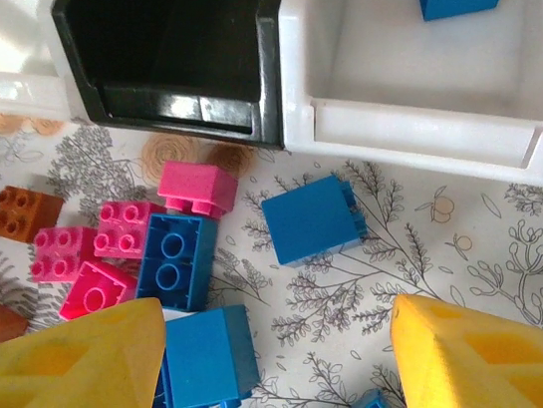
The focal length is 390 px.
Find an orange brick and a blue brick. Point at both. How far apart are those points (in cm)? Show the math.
Orange brick: pixel (25, 212), depth ≈ 23.8 cm
Blue brick: pixel (175, 270), depth ≈ 20.8 cm
Gap across the image ≈ 10.5 cm
Depth gap = 23.8 - 20.8 = 3.0 cm
Total distance = √(gap across the image² + depth gap²) = √(10.5² + 3.0²) = 10.9 cm
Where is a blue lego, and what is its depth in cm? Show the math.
Position in the image: (313, 218)
Opposite edges: (304, 186), (324, 250)
Span in pixels = √((324 - 304)² + (250 - 186)²) = 67 px
Physical span ≈ 3.1 cm
Distance from the camera = focal length · physical span / span in pixels = 390 · 3.1 / 67 = 18.0 cm
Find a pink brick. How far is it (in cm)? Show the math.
Position in the image: (197, 189)
Opposite edges: (160, 181), (234, 196)
Span in pixels = √((234 - 160)² + (196 - 181)²) = 76 px
Physical span ≈ 4.1 cm
Distance from the camera = focal length · physical span / span in pixels = 390 · 4.1 / 76 = 21.0 cm
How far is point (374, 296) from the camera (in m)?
0.19
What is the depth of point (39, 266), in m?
0.22
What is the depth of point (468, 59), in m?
0.21
